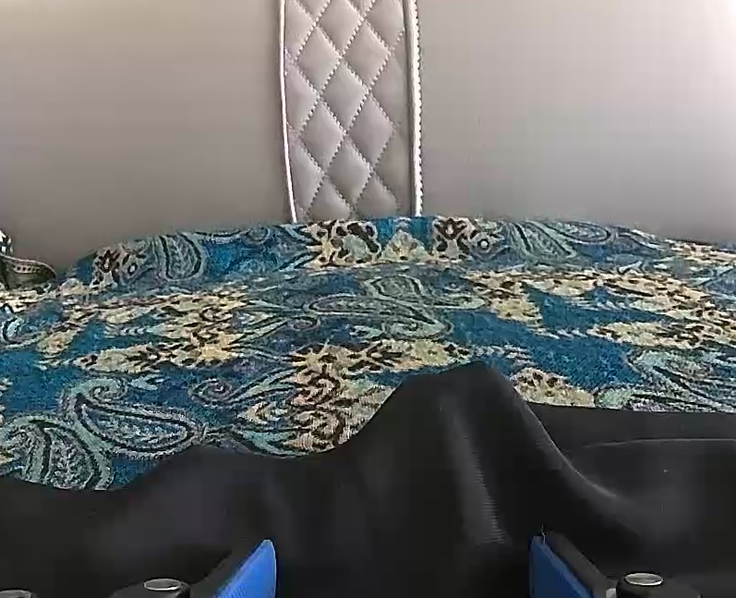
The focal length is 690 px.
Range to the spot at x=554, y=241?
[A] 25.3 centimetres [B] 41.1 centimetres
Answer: [B] 41.1 centimetres
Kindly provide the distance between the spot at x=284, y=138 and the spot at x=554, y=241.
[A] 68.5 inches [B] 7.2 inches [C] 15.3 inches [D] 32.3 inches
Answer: [B] 7.2 inches
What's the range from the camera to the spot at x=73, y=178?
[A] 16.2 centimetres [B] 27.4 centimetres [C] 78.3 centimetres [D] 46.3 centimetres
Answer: [D] 46.3 centimetres
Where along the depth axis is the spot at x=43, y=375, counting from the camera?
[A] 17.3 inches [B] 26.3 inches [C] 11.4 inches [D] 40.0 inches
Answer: [C] 11.4 inches
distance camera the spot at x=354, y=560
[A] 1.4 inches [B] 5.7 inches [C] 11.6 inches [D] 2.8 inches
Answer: [B] 5.7 inches
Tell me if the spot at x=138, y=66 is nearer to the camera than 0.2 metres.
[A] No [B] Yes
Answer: [A] No
